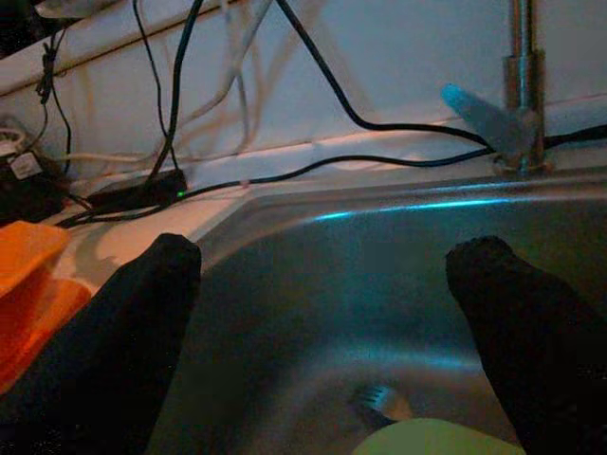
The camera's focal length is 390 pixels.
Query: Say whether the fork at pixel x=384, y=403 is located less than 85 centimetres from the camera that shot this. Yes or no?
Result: yes
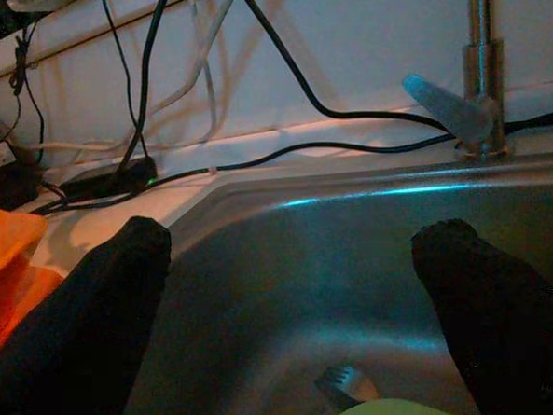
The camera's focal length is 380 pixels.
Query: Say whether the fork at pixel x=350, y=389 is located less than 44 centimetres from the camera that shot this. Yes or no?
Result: yes
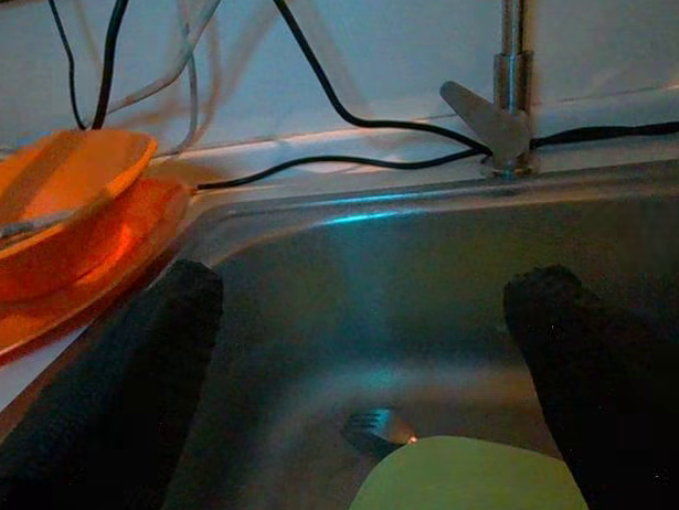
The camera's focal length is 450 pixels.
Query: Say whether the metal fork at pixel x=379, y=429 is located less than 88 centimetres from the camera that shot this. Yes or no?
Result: yes
